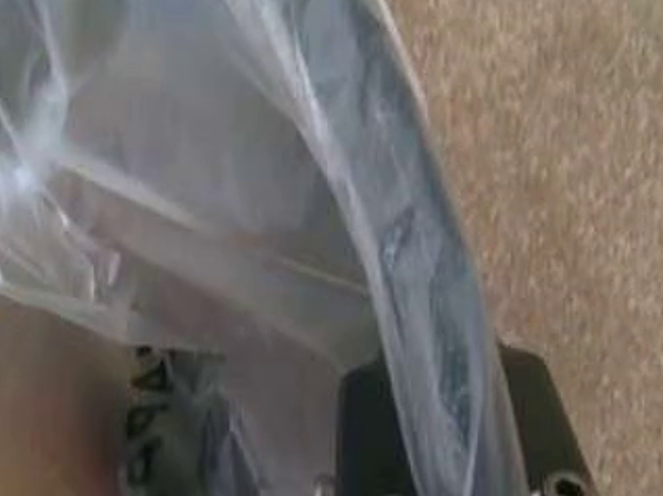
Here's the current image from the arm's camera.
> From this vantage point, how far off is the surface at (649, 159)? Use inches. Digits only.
11.0
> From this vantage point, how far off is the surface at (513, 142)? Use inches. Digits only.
12.0
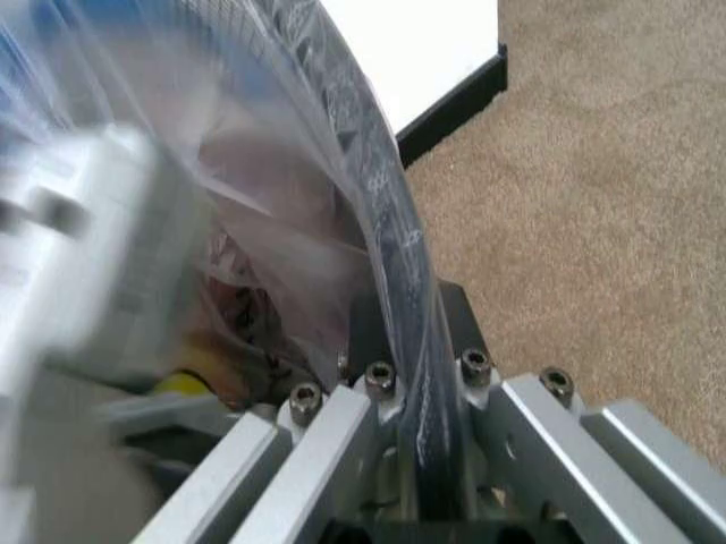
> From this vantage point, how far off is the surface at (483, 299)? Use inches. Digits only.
17.3
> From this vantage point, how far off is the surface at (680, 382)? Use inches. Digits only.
13.2
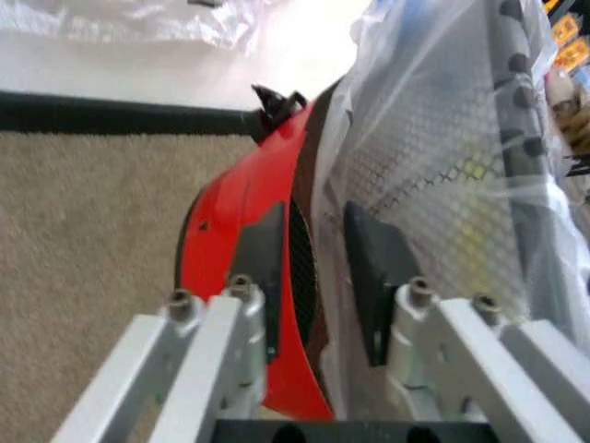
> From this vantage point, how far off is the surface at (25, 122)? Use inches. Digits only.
15.1
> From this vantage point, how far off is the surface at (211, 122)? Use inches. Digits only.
21.2
